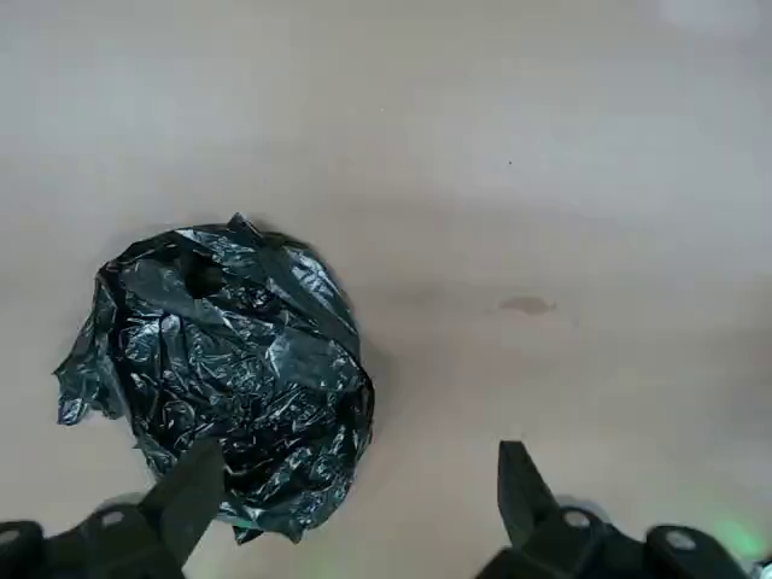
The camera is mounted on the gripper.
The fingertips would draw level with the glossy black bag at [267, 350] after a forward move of 29.7 cm.
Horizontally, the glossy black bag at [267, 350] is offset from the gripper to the left.
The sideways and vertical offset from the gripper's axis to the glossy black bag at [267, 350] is 11.5 cm left and 4.1 cm down.
